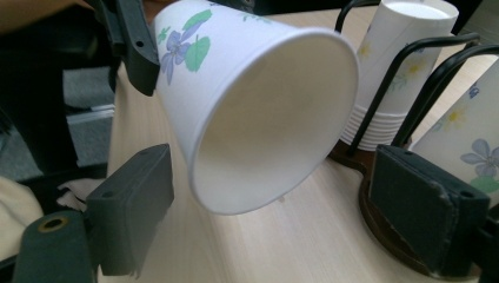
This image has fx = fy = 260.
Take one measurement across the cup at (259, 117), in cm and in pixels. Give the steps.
Physical span ≈ 6.4 cm
Endpoints: (160, 95), (339, 136)
Span in the image = √((339 − 160)² + (136 − 95)²) = 184 px
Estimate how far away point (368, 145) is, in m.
0.25
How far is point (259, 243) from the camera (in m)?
0.20
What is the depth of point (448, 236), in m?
0.07
